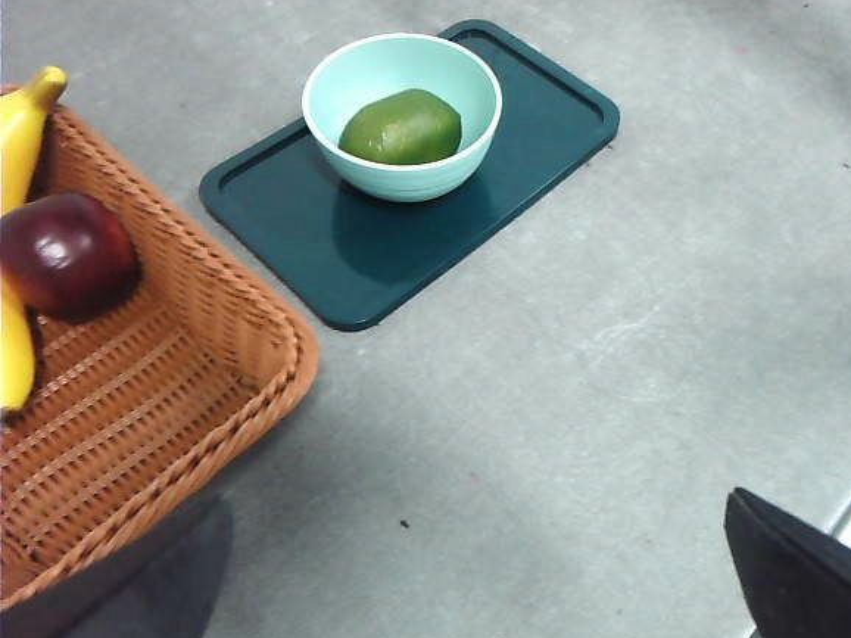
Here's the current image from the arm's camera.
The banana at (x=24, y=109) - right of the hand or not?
Nope.
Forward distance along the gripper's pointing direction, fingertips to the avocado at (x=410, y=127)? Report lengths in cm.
33.3 cm ahead.
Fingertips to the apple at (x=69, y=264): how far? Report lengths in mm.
314 mm, roughly.
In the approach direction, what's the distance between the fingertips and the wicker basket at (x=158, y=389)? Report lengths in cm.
About 23.2 cm along the axis.
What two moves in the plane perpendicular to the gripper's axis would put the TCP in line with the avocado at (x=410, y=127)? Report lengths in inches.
The alignment correction needed for the avocado at (x=410, y=127) in the gripper's own frame is 1.8 in to the left and 2.2 in up.
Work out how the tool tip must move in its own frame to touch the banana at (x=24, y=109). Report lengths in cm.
The fingertips will meet the banana at (x=24, y=109) after a gripper-frame move of 25.6 cm to the left, 6.6 cm up and 29.0 cm forward.
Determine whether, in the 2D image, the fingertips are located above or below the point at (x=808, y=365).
The fingertips appear below the point at (x=808, y=365) in the 2D image.
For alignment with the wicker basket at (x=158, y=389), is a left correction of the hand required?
Yep.
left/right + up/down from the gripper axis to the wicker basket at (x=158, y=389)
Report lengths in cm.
Shift 17.8 cm to the left and 7.8 cm down.
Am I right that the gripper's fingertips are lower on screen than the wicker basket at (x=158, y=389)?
Yep.
